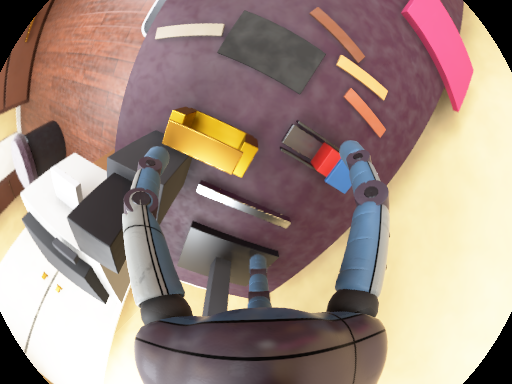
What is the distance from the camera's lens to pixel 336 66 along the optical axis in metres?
0.28

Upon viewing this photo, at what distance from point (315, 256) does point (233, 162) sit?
560mm

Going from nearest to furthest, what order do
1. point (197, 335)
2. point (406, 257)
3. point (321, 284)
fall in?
point (197, 335)
point (406, 257)
point (321, 284)

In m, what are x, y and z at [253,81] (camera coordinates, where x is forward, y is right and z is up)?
(0.305, -0.005, 0.232)

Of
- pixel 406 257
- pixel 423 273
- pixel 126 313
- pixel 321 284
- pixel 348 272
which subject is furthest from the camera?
pixel 126 313

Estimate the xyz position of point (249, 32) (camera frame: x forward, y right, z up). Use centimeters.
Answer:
(23.8, -1.3, 32.4)

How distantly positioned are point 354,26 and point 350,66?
0.12 m

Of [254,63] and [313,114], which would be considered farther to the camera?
[313,114]

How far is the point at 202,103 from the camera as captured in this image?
327 millimetres

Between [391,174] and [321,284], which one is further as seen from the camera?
[321,284]

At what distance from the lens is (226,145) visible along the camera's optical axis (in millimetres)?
228

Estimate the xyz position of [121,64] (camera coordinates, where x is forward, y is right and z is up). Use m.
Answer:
(0.738, -1.024, 0.970)

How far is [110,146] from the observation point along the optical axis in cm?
109.1

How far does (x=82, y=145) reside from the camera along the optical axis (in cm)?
103.8

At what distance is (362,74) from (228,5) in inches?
13.32

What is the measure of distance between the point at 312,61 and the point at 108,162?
43.4cm

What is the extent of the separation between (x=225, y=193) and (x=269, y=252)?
273 millimetres

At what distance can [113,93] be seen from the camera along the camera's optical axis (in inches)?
33.58

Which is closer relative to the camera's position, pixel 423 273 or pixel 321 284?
pixel 423 273

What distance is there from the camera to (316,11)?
0.20 m

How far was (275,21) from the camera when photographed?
227 millimetres

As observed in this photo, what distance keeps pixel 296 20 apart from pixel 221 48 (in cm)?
17.6

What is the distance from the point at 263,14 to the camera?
21.7cm
